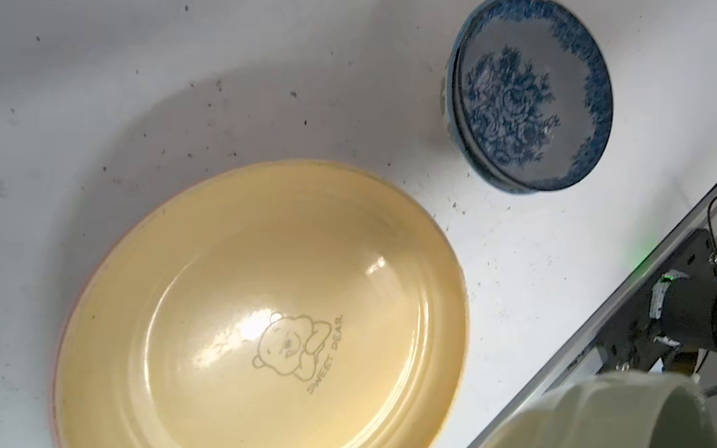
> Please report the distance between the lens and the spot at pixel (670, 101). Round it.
44 centimetres
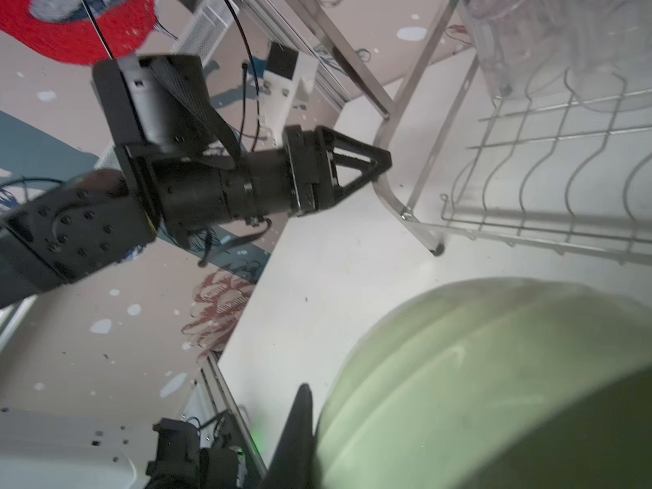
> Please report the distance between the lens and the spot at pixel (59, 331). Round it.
54 centimetres
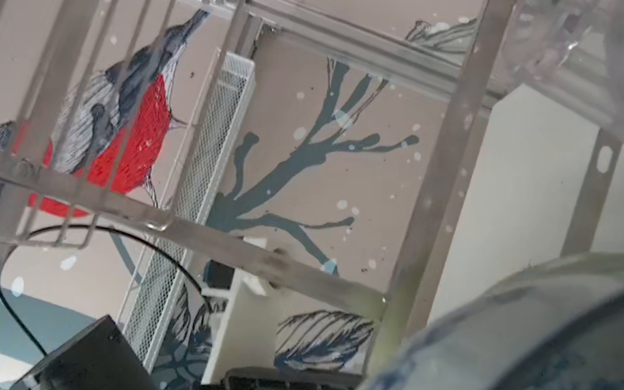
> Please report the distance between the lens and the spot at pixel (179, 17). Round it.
78 centimetres
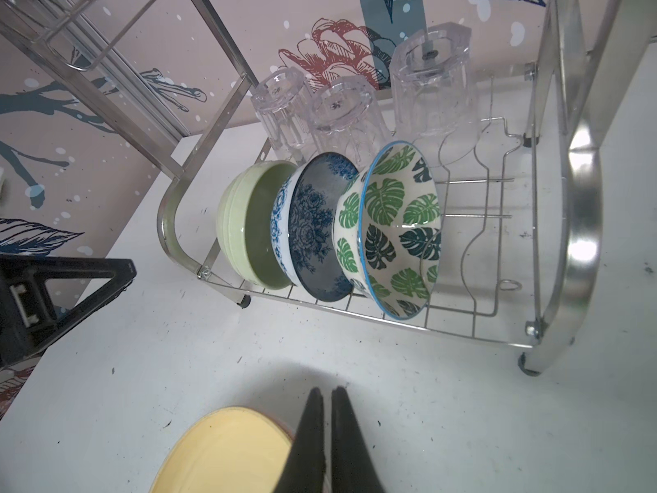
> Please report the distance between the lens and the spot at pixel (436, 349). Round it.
25 centimetres
